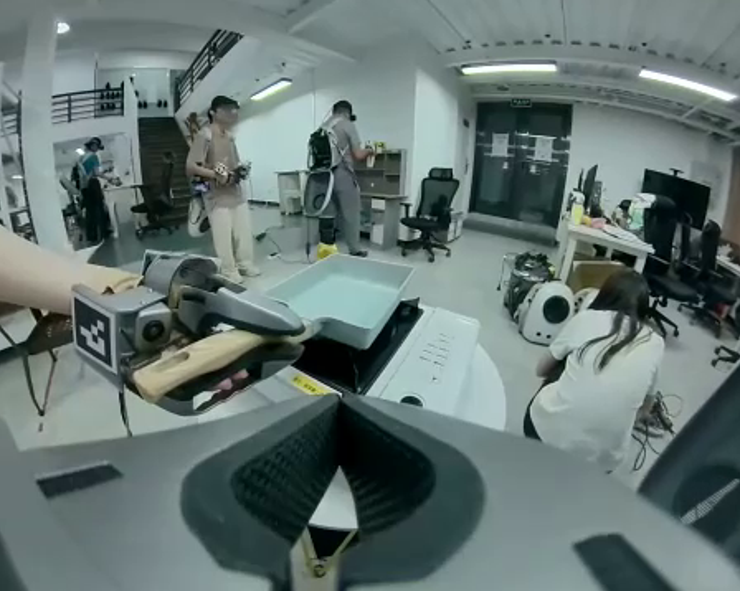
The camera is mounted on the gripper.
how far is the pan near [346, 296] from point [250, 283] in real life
About 2.07 m apart.
